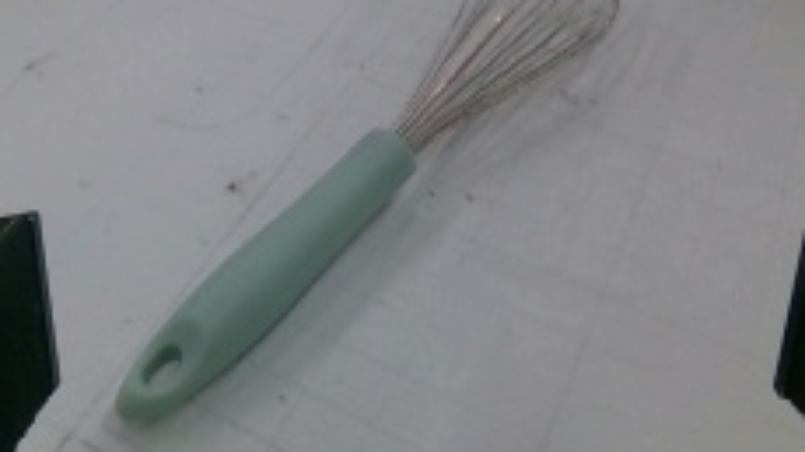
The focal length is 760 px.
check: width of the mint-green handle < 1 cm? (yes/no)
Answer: No
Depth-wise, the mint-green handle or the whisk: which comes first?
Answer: The mint-green handle
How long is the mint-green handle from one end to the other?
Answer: 12.8 cm
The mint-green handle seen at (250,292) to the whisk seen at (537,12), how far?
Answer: 21.3 cm
